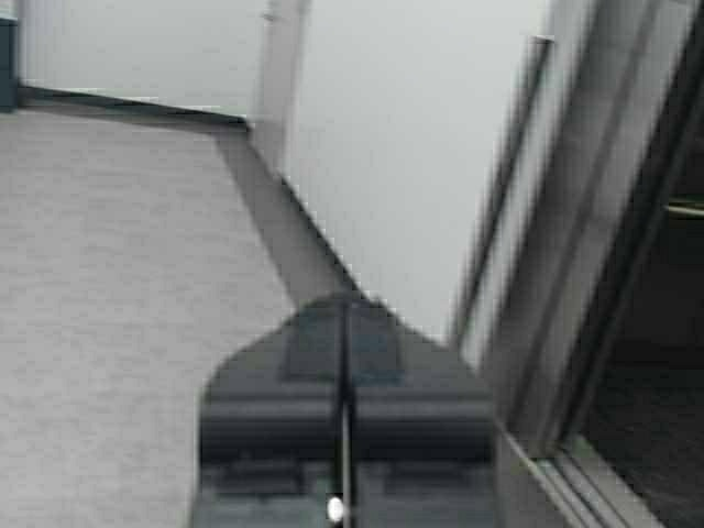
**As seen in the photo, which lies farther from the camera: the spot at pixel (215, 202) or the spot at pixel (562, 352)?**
Farther: the spot at pixel (215, 202)

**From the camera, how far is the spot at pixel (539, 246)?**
1.66 m.

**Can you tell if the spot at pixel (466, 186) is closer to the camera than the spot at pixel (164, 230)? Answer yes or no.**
yes

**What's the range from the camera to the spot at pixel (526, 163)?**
I'd say 1.60 m.

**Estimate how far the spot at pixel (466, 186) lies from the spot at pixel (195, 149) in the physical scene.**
Around 2.01 m.

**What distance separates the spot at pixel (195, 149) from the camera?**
The camera is 3.45 m from the spot at pixel (195, 149).

